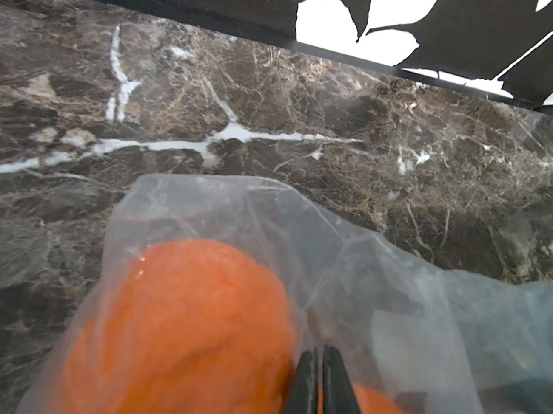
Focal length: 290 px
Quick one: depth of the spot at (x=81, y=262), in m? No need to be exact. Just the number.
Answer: 0.15
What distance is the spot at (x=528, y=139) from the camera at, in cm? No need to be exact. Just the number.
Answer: 30
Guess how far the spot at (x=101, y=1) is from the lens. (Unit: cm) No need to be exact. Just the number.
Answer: 21
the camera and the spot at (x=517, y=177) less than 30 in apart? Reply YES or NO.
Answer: YES
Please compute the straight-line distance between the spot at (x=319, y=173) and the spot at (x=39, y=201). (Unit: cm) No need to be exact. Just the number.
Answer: 15
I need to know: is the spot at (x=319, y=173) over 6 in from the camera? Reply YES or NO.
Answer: YES
